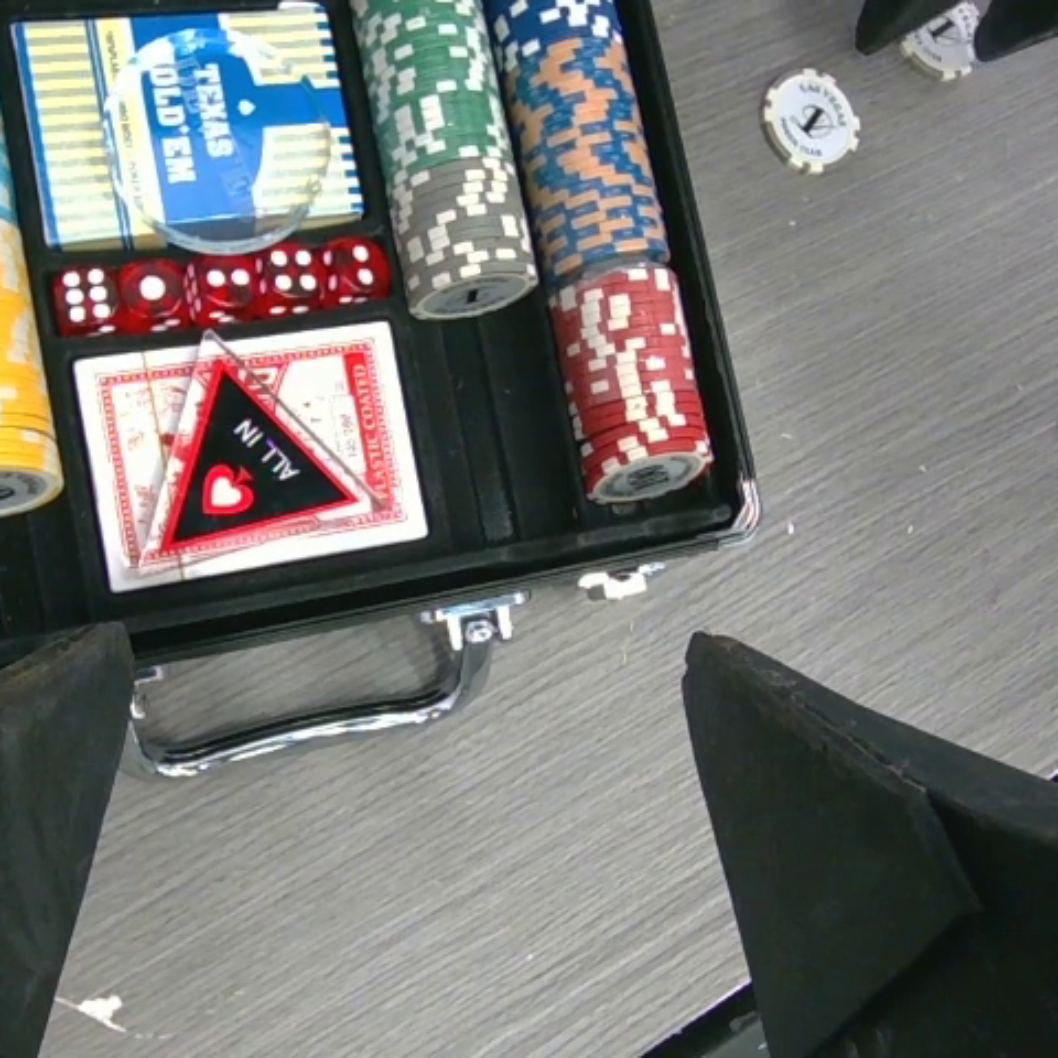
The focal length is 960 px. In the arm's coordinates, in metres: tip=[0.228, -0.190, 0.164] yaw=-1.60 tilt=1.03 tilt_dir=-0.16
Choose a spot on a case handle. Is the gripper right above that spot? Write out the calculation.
Case handle: pixel (477, 622)
Spot straight below the gripper: (301, 659)
Error right in the image ≈ 0.047 m
Error up in the image ≈ 0.010 m
Image right, in the arm's axes = (cos(yaw), sin(yaw)) = (cos(-1.60), sin(-1.60)) = (-0.029, -1.000)
Image up, in the arm's axes = (-sin(yaw), cos(yaw)) = (1.000, -0.029)
Move = error right · image right + error up · image up = 0.047 · (-0.029, -1.000) + 0.010 · (1.000, -0.029) = (0.009, -0.047) m
Goal = tip + move = (0.228, -0.190) + (0.009, -0.047) = (0.237, -0.237) m
Length of the move = √(0.009² + (-0.047)²) = 0.048 m
Lined up (within 0.02 m)? 0.048 ≥ 0.02, so no
